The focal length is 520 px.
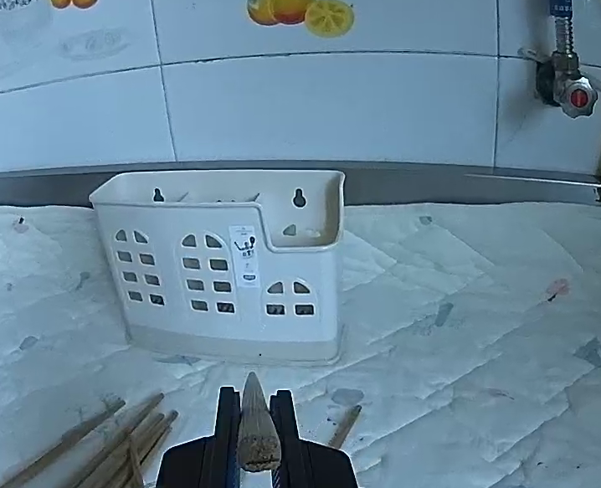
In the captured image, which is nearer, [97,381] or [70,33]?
[97,381]

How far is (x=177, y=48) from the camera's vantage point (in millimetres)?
484

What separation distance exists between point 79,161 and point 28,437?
34.6 cm

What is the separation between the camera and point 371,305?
18.85 inches

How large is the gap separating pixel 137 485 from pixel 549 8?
506 millimetres

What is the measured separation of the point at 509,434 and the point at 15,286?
0.539 metres

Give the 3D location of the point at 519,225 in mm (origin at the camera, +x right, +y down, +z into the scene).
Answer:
(208, -19, 458)

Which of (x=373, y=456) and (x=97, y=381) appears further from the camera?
(x=97, y=381)

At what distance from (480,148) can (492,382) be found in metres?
0.222

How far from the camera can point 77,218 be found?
55.9 centimetres

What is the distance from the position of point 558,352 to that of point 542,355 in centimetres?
1.6

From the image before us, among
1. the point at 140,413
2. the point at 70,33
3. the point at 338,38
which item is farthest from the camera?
the point at 70,33

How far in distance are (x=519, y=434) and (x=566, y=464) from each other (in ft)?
0.140

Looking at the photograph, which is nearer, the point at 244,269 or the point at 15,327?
the point at 244,269

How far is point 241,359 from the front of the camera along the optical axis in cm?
41.5

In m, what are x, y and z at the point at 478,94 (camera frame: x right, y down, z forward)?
(0.168, -0.140, 0.449)

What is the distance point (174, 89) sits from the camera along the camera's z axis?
0.507m

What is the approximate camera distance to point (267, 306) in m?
0.389

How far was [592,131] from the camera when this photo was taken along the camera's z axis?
0.434m

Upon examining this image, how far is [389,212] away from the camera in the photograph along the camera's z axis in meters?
0.485

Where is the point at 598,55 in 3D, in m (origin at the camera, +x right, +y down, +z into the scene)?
(0.281, -0.177, 0.401)

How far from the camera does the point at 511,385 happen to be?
1.208ft

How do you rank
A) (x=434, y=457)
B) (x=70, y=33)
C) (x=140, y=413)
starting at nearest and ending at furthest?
(x=434, y=457) < (x=140, y=413) < (x=70, y=33)
